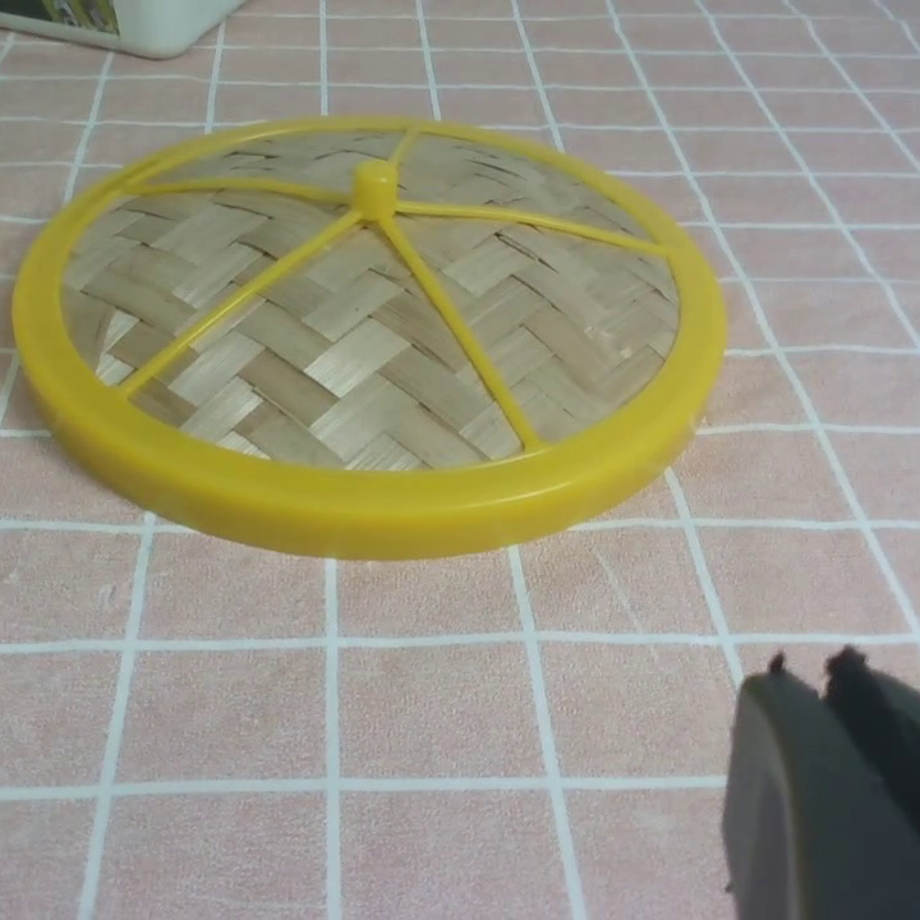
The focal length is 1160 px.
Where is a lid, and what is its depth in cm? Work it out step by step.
Pixel: (375, 304)
Edges: (17, 322), (721, 354)
Apparent size = √((721 − 17)² + (354 − 322)²) = 705 px
Actual size ≈ 20.7 cm
Distance = focal length × actual size / apparent size = 1160 × 20.7 / 705 = 34.1 cm
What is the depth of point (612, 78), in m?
0.522
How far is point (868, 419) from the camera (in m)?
0.346
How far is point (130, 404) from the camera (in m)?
0.314
